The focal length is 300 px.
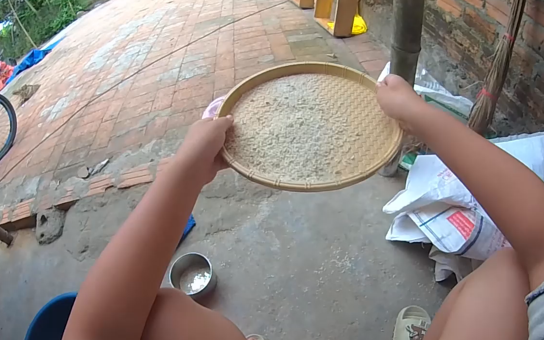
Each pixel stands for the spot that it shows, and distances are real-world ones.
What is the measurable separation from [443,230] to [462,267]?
5.99 inches

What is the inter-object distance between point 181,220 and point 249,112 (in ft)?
0.701

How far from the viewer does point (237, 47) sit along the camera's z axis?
174.8 centimetres

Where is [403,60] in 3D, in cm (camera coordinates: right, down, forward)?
(30.1, -26.1, 60.9)

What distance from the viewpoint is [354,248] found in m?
0.814

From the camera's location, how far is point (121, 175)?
1022 millimetres

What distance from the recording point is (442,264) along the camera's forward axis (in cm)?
66.6

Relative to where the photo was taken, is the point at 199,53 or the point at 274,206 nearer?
the point at 274,206

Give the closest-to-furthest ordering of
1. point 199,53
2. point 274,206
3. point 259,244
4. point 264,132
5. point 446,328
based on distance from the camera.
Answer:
point 446,328 → point 264,132 → point 259,244 → point 274,206 → point 199,53

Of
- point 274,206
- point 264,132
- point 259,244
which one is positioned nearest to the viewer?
point 264,132

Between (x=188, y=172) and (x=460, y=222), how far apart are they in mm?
616

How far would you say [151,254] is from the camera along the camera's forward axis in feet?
0.868

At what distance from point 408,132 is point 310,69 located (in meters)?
0.217

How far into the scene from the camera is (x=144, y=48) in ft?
6.746

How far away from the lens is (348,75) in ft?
1.591

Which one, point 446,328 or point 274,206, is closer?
point 446,328

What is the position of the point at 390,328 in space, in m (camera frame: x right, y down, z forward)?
(0.311, 0.390, 0.636)

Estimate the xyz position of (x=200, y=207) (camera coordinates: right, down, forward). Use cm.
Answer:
(-23.1, 12.1, 94.3)

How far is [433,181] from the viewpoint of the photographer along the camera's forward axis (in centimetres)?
70.7

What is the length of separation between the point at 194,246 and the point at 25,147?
5.141 feet

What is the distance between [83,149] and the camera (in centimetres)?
130.4

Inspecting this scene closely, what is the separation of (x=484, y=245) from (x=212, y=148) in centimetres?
55.4
